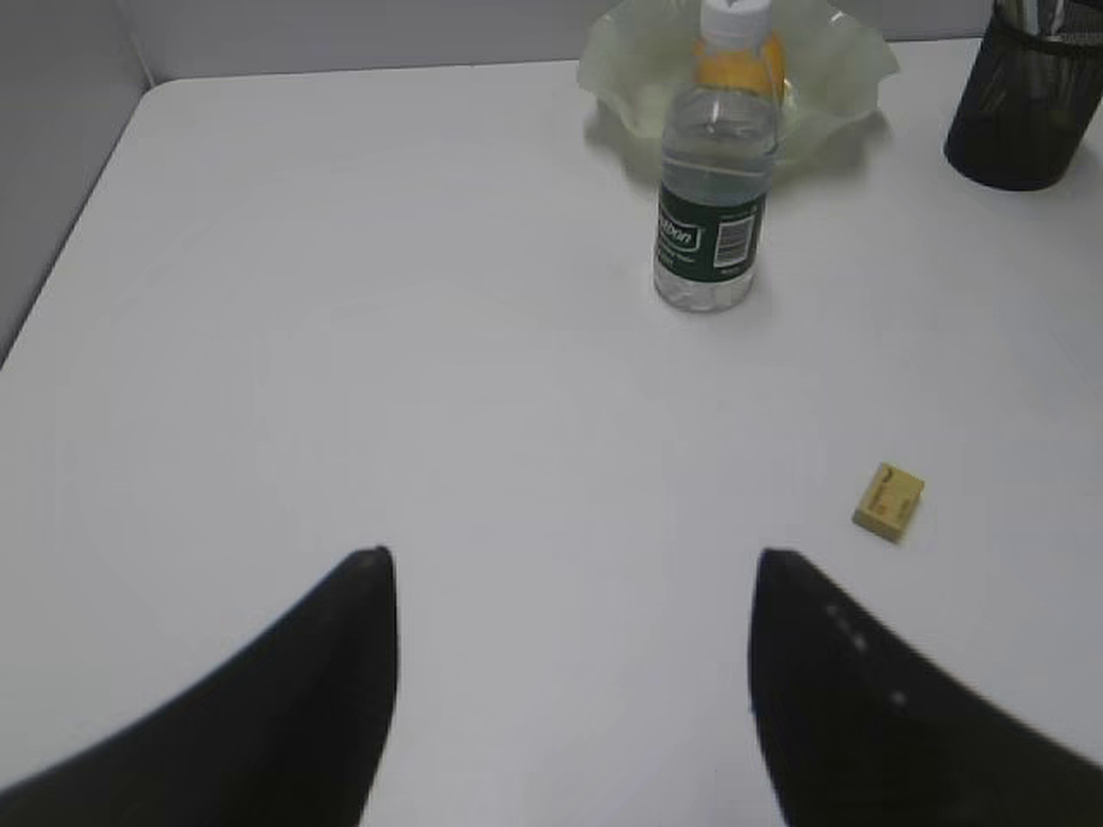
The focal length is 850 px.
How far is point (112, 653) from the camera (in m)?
0.36
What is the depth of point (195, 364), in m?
0.47
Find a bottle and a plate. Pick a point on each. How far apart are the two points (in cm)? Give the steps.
Bottle: at (710, 197), depth ≈ 43.3 cm
Plate: at (845, 71), depth ≈ 60.7 cm
Offset in the image plane ≈ 18.0 cm
Depth offset = 60.7 − 43.3 = 17.4 cm
Total distance = √(offset in the image plane² + depth offset²) = √(18.0² + 17.4²) = 25.0 cm
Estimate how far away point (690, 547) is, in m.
0.39
